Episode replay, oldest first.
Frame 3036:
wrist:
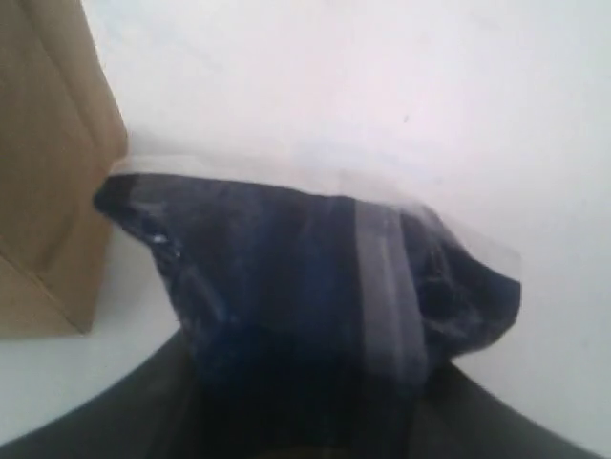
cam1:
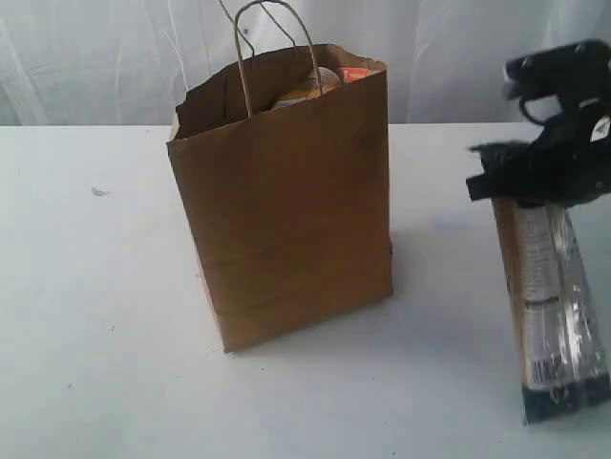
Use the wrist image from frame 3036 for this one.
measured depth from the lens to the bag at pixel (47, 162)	20.0 cm.
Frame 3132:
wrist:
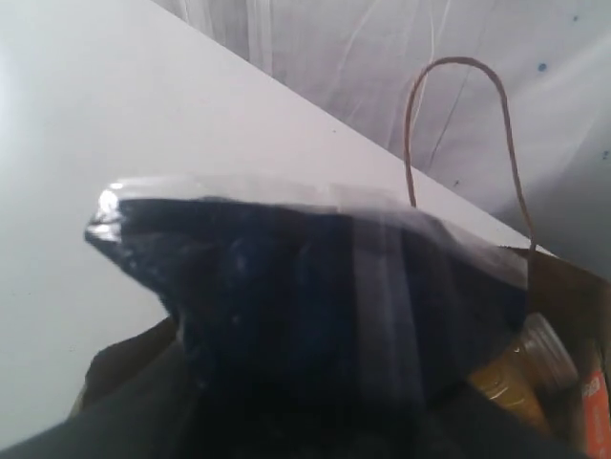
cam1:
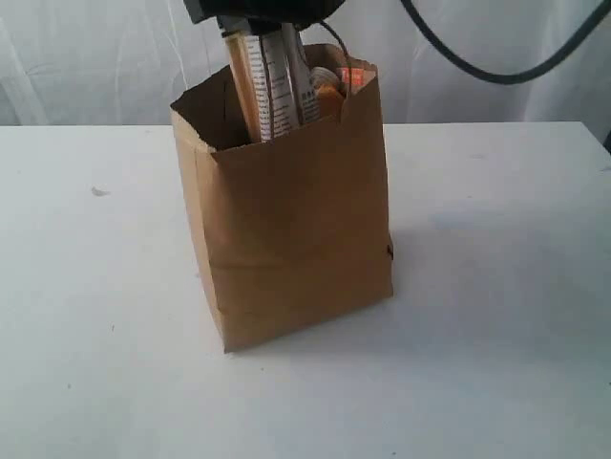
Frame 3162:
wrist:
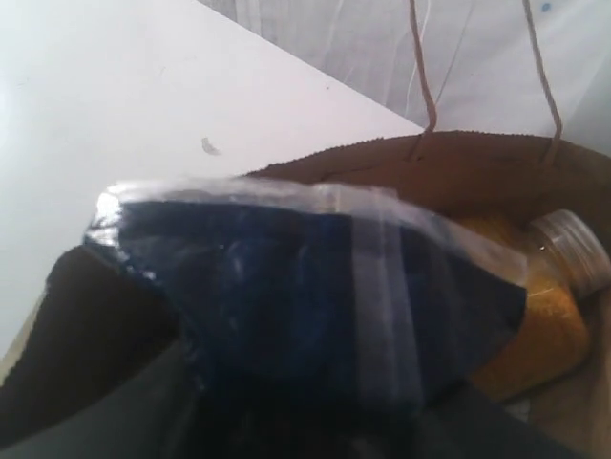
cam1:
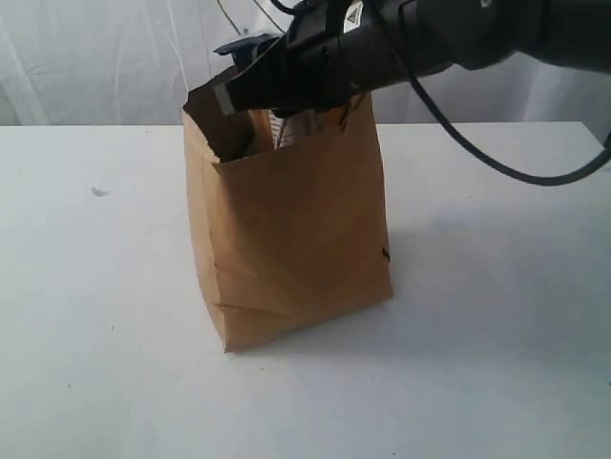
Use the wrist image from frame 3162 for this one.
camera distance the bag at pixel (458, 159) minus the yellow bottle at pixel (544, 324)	3.8 cm.
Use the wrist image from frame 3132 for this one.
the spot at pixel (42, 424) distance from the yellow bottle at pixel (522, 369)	40.2 cm.
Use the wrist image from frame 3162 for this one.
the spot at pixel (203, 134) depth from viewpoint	58.8 cm.
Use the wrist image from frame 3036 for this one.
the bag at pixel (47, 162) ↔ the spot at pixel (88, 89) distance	5.7 cm.
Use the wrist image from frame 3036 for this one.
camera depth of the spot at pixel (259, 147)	33.1 cm.
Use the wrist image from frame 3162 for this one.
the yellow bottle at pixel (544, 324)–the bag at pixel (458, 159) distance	8.2 cm.
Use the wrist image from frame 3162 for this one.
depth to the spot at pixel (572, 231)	21.0 cm.
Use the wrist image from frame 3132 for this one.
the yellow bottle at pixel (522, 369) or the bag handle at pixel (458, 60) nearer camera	The yellow bottle.
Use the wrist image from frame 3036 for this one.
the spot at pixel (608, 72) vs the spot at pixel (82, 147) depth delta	15.8 cm.
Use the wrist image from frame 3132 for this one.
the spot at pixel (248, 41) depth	97.4 cm.
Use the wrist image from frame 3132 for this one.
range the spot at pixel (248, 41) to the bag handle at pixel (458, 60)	49.8 cm.
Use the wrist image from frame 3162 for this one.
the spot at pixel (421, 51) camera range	66.8 cm.
